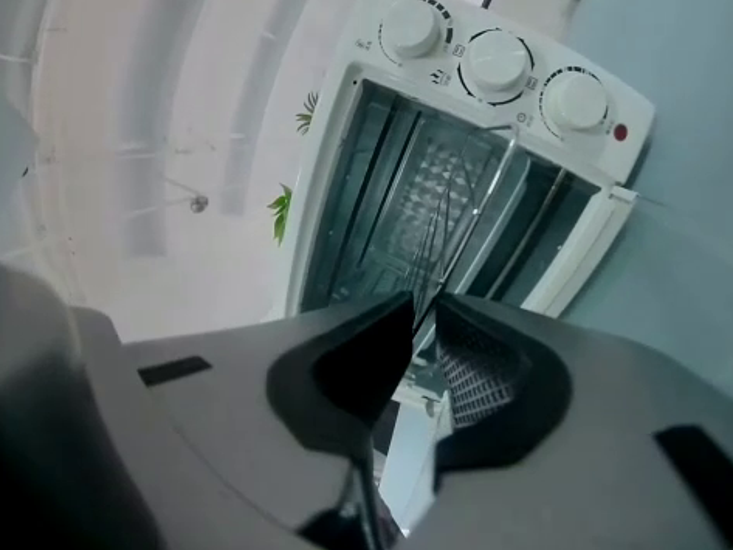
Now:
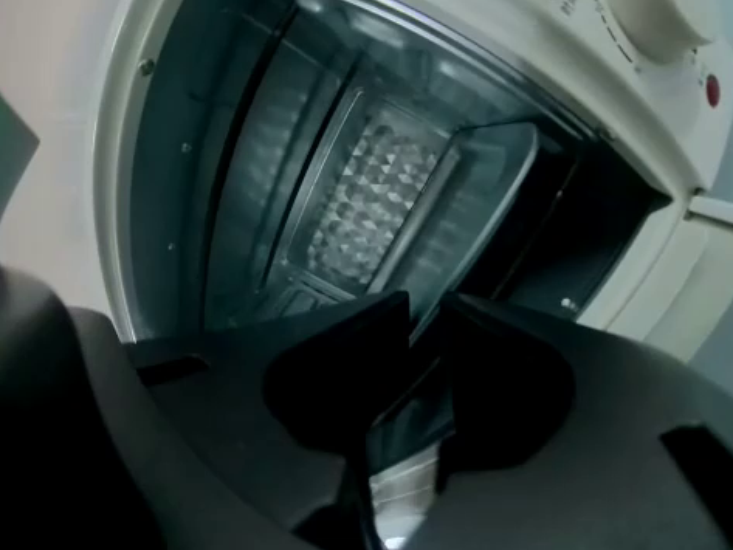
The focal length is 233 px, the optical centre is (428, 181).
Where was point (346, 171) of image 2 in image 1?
[417, 178]
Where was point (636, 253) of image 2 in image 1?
[584, 216]
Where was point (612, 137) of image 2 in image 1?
[558, 164]
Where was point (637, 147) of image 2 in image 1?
[570, 168]
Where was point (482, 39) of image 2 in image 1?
[499, 135]
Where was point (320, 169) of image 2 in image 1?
[398, 179]
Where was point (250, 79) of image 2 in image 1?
[379, 137]
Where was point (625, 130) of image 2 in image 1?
[561, 162]
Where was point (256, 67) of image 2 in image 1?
[382, 130]
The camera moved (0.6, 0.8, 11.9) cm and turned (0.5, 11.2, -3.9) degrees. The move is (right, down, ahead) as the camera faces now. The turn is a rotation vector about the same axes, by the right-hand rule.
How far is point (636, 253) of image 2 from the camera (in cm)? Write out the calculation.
Same point in image 1: (584, 216)
Lens distortion: too large to triangulate
Depth ≈ 7.6 cm
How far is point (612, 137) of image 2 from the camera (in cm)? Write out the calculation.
Same point in image 1: (558, 164)
Lens distortion: too large to triangulate
Depth ≈ 6.4 cm
